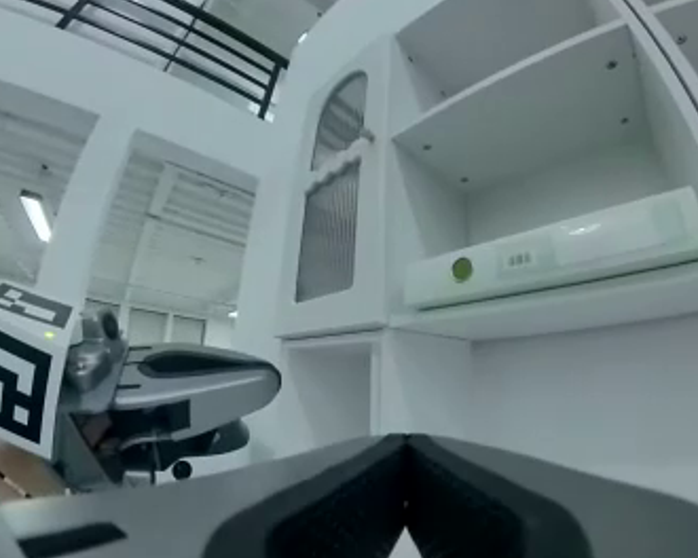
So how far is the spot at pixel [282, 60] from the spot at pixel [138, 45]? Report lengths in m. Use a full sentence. The spot at pixel [282, 60] and the spot at pixel [138, 45] are 1.143 m apart.
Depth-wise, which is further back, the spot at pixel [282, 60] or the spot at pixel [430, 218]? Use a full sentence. Comparing how far the spot at pixel [282, 60] and the spot at pixel [430, 218] are from the camera, the farther is the spot at pixel [282, 60].
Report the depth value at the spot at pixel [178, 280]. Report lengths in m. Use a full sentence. Relative to the camera, the spot at pixel [178, 280] sits at a depth of 4.569 m.
